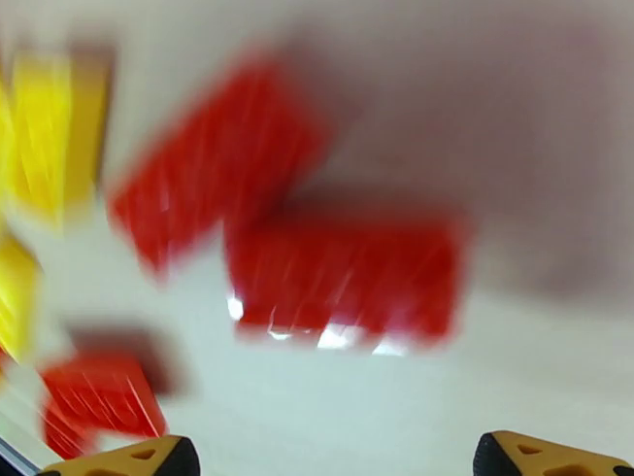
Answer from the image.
Operator: will need to grip the small red studded plastic brick located at (308,274), how wide is it
Robot: I'd estimate 1.1 inches.
Operator: How far apart, point to point, are the red lego located at (221,165) and the small red studded plastic brick located at (308,274)?
Robot: The distance is about 1.4 inches.
Operator: Estimate the physical length of the small red studded plastic brick located at (308,274) from the picture.
Robot: Around 2.3 inches long.
